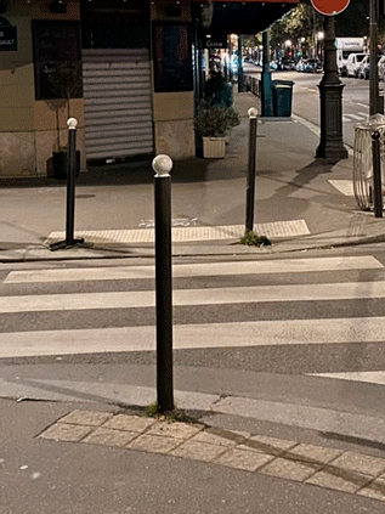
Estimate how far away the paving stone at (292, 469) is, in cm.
401.2
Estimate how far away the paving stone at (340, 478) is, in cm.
390.8
